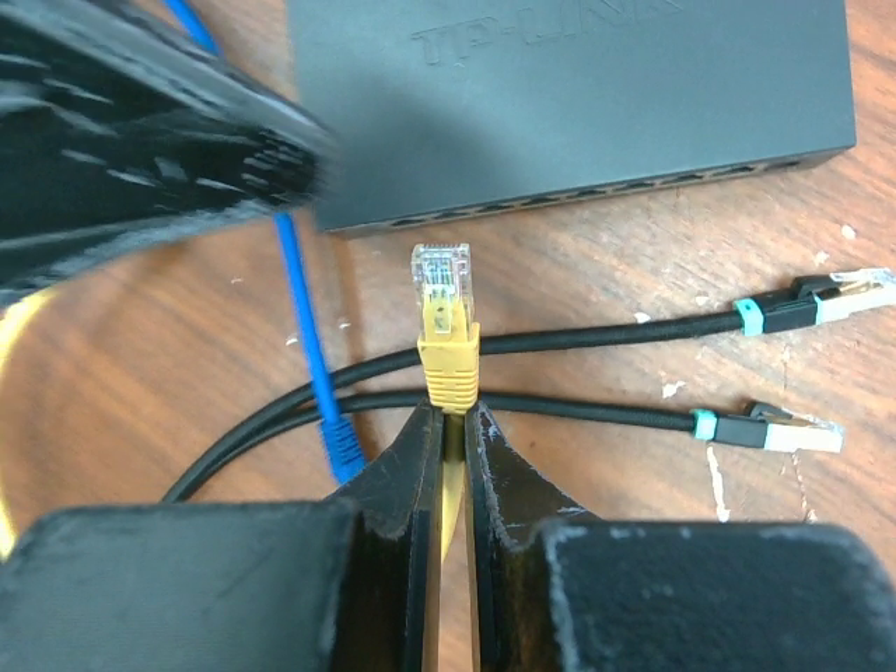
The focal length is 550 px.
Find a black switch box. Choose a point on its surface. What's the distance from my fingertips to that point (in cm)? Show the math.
Where the fingertips would meet: pixel (454, 411), depth ≈ 14.9 cm
Black switch box: pixel (560, 84), depth ≈ 16.0 cm
Ahead = object depth - fingertip depth = 16.0 - 14.9 = 1.1 cm
Right of the fingertips ≈ 3.1 cm
Down from the fingertips ≈ -9.4 cm
Straight-line distance = √(ahead² + right² + down²) = √(1.1² + 3.1² + (-9.4)²) = 10.0 cm
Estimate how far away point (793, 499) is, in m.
0.180
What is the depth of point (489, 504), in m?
0.080
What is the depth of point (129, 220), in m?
0.073
